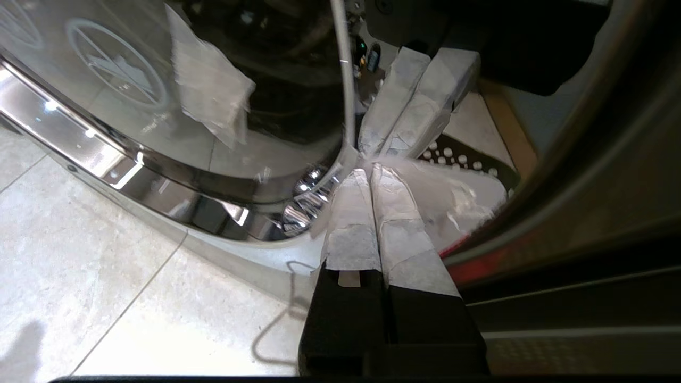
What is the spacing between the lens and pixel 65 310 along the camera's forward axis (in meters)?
0.587

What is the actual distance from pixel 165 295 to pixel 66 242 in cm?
20.4

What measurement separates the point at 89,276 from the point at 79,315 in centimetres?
6.5

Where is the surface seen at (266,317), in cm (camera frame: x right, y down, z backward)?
(-13.7, 23.6, -64.4)

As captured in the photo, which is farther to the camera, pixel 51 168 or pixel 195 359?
pixel 51 168

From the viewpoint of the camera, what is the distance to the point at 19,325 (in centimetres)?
56.7

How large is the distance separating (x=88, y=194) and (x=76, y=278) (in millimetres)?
161

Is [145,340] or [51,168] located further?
[51,168]

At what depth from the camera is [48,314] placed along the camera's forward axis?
580mm

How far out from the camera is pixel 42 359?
1.820ft

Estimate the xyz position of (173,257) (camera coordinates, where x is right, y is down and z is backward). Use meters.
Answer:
(-0.313, 0.126, -0.653)

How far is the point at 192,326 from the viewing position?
0.614 m

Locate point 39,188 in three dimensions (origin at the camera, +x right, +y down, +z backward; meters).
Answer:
(-0.567, -0.003, -0.656)

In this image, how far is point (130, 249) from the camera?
0.643 m

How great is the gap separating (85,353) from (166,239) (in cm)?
21.7

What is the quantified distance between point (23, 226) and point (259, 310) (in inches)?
17.64

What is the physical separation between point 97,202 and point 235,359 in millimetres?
399

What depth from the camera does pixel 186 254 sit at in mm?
659

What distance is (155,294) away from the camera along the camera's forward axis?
622 millimetres

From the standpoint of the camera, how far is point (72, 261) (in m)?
0.618
